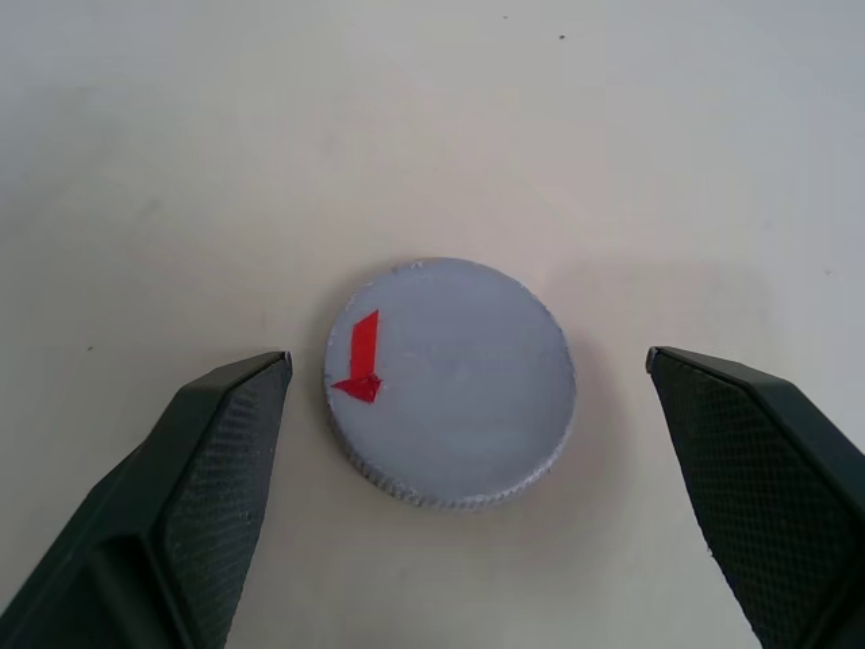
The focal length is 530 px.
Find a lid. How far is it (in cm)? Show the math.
Location: (449, 383)
Endpoints: (323, 383), (575, 383)
Apparent size = 575 - 323 = 252 px
Physical size ≈ 4.5 cm
Distance from the camera = focal length × physical size / apparent size = 530 × 4.5 / 252 = 9.5 cm
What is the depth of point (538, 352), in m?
0.100
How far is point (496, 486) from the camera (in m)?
0.087
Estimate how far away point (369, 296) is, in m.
0.100
